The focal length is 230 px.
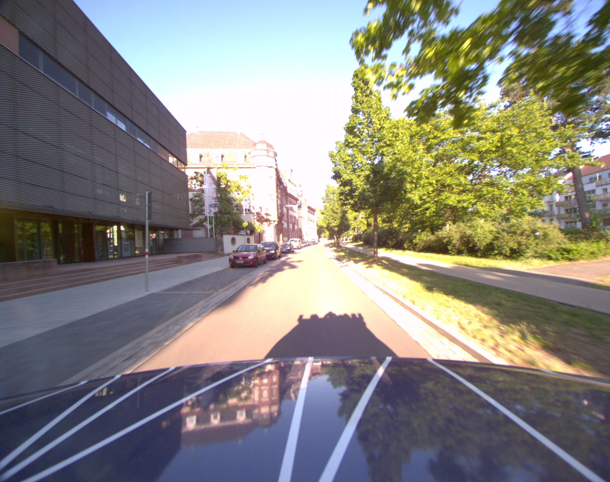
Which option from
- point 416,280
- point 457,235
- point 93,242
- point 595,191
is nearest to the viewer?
point 416,280

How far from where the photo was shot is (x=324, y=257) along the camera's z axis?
2021cm

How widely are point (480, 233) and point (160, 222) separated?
962 inches

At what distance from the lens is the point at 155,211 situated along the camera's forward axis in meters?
20.8

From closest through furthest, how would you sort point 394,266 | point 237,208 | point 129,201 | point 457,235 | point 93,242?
point 394,266, point 457,235, point 93,242, point 129,201, point 237,208

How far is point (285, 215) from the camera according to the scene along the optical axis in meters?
62.8

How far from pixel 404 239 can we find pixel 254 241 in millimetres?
21996

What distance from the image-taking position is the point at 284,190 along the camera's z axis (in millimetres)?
60527

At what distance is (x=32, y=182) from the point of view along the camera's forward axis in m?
10.7

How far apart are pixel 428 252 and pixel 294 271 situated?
37.7 feet

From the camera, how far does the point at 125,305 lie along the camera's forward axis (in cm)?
651

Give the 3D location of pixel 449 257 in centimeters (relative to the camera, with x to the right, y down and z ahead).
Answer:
(870, 102, 1360)

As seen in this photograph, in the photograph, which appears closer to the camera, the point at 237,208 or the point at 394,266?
the point at 394,266

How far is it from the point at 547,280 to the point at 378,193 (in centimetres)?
740

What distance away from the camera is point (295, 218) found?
244ft

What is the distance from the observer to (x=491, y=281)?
282 inches

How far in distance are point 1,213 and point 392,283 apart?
1705 cm

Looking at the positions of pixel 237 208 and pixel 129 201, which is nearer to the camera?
pixel 129 201

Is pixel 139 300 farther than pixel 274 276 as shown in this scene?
No

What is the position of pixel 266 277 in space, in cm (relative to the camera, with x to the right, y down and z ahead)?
(-173, 165, 1039)

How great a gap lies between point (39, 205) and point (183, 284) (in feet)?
27.3

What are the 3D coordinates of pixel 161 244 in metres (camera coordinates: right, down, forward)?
(-14.26, 0.31, 23.45)

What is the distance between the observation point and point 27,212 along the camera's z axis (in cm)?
1005
